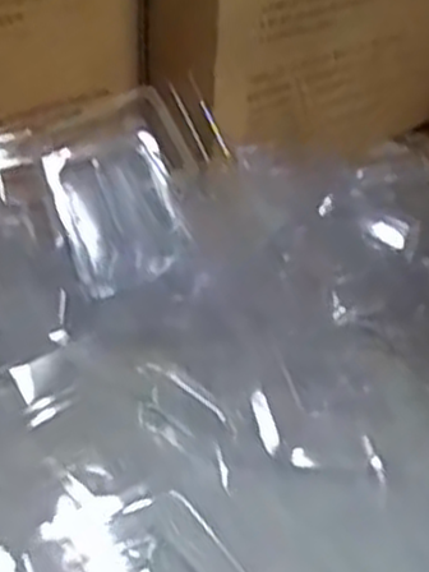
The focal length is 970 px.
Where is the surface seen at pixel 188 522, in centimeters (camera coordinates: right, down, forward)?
(-1.2, 10.2, 43.9)

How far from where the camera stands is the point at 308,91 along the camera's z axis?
705 mm

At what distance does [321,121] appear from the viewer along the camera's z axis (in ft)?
2.396

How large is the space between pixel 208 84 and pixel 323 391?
22.8cm

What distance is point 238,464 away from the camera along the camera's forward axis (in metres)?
0.482

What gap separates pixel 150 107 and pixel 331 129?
15.8cm

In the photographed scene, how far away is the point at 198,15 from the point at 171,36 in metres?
0.027

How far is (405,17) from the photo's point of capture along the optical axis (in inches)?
29.19

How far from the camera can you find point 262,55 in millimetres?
650

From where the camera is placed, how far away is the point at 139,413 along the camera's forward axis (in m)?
0.508

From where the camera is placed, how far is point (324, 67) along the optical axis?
27.81 inches

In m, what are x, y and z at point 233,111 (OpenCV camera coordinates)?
(0.013, -0.119, 0.653)

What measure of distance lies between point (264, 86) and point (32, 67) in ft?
0.537

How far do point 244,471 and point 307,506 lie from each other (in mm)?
35

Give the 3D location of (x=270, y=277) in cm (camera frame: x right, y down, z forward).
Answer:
(3.2, -0.5, 56.8)

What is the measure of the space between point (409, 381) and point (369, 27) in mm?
310

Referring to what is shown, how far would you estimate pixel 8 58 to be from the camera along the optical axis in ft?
1.931

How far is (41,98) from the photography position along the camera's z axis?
622 millimetres
